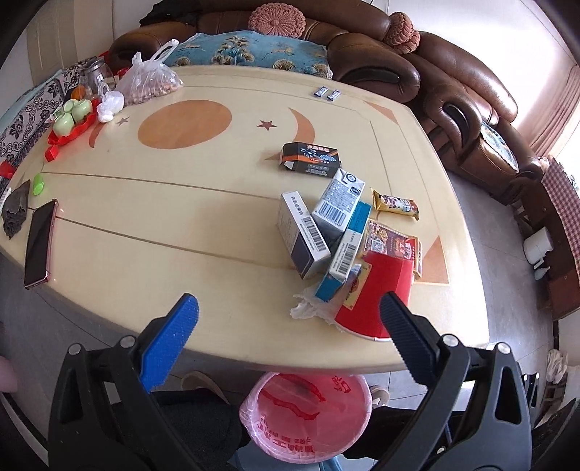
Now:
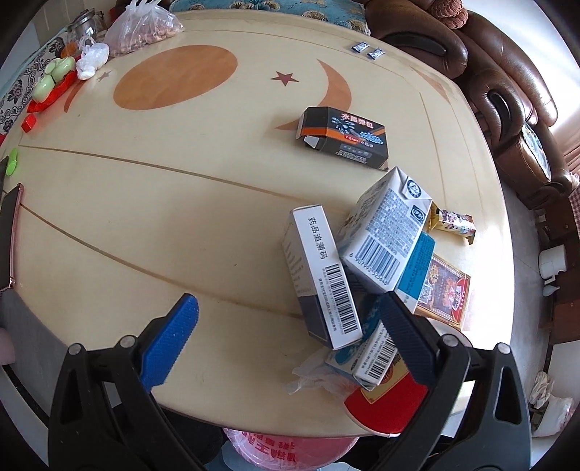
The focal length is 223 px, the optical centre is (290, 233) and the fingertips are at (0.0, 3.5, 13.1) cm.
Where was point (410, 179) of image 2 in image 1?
[348, 173]
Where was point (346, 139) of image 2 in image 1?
[311, 160]
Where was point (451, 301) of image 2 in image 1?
[403, 253]
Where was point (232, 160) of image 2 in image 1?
[239, 180]
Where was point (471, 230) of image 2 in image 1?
[413, 208]
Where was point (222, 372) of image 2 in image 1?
[244, 312]
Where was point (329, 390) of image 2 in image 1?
[322, 316]
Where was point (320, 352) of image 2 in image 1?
[311, 288]
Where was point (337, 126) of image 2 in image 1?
[304, 153]
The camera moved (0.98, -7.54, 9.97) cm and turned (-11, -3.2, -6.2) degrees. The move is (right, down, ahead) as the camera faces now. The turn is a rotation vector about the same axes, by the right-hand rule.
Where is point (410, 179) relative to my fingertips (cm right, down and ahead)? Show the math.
Same point in image 1: (348, 173)
Lens distortion: large, but it has little effect on this depth
Corrected for the turn = (348, 173) rotated by (11, 3.2, 6.2) degrees = (375, 131)
Parallax in y = 131 - 179 = -48 px
Pixels from centre = 131 - 233 = -102 px
Depth = (focal length · move down - pixels from centre · move ahead) / parallax = (223 · (-7.54) - (-102) · 9.97) / (-48) = (-1681.42 - (-1016.94)) / (-48) = -664.48 / (-48) = 13.8 cm
Right of the camera ≈ 8.4 cm
Down from the camera ≈ -3.8 cm
Offset = (right, down, depth) - fingertips = (8.4, -3.8, 13.8) - (0.0, 3.5, 13.1) = (8.4, -7.3, 0.7) cm
Between the fingers? no
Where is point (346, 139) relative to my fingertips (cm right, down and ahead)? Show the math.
Same point in image 1: (311, 160)
Lens distortion: too large to triangulate
Depth ≈ 19.8 cm
Right of the camera ≈ 5.4 cm
Down from the camera ≈ -9.1 cm
Offset = (right, down, depth) - fingertips = (5.4, -9.1, 19.8) - (0.0, 3.5, 13.1) = (5.4, -12.6, 6.7) cm
Between the fingers? no
